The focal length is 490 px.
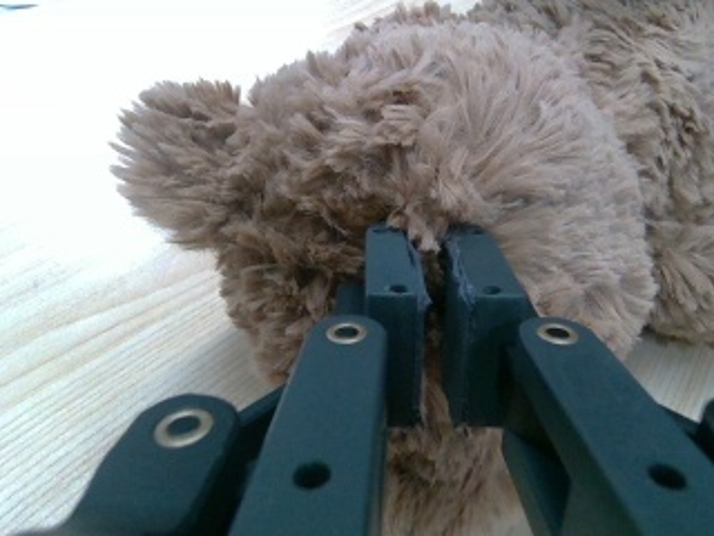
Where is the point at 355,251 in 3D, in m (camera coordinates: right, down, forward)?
(0.000, -0.004, 0.107)

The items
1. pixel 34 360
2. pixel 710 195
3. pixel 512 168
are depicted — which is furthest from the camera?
pixel 34 360

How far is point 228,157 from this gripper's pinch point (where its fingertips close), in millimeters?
55

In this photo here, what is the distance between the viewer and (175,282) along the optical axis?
0.218m

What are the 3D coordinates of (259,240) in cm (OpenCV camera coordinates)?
(-2.2, -0.6, 11.1)

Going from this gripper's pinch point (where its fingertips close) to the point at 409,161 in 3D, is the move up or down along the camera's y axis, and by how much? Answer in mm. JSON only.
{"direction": "up", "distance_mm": 24}

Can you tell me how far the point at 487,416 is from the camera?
8.2 cm

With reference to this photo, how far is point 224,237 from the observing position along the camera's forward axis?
116 millimetres

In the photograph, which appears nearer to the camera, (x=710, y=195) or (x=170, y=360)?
(x=710, y=195)

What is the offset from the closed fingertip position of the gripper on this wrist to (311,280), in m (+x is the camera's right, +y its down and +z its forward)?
(-0.028, 0.001, 0.002)

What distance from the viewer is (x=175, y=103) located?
0.115 m

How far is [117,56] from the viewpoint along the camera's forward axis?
13.07 inches

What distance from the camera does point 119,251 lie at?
228 millimetres

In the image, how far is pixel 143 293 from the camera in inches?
8.42

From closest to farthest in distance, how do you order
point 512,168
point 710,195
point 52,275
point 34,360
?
1. point 512,168
2. point 710,195
3. point 34,360
4. point 52,275

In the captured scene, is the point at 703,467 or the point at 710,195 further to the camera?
the point at 710,195

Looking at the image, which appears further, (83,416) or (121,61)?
(121,61)

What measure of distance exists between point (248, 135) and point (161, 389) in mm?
118

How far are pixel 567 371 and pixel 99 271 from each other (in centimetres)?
21.1

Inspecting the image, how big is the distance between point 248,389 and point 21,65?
27.6 cm

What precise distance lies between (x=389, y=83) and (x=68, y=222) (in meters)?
0.196

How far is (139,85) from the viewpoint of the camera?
31.2 centimetres

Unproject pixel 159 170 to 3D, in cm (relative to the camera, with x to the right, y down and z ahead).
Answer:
(-4.6, -2.3, 11.6)

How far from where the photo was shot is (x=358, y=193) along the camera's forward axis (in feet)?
0.337

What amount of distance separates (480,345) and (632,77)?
142 millimetres

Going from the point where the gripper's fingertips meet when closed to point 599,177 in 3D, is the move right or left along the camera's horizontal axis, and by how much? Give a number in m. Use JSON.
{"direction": "right", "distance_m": 0.037}
